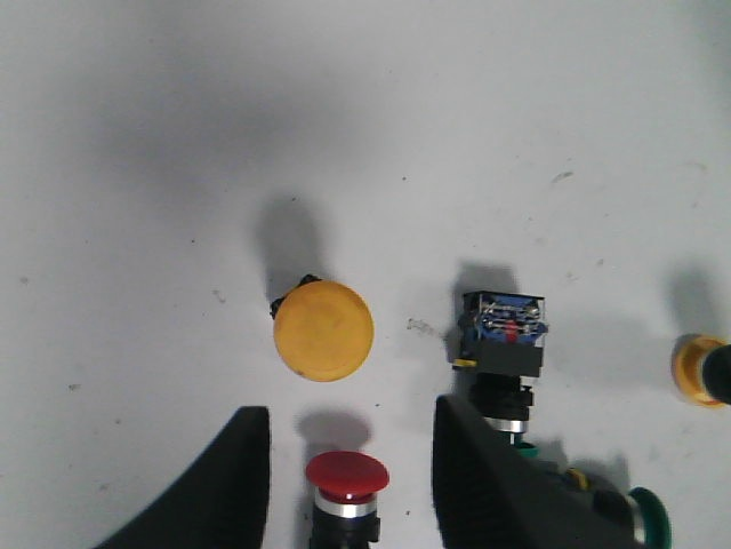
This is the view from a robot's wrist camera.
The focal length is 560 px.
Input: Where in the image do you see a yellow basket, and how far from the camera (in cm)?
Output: No yellow basket in this image.
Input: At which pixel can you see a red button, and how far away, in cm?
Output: (x=346, y=476), 25.7 centimeters
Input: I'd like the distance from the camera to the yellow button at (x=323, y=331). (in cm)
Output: 21.2
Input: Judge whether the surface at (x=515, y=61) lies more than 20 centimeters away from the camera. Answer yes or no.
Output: Yes.
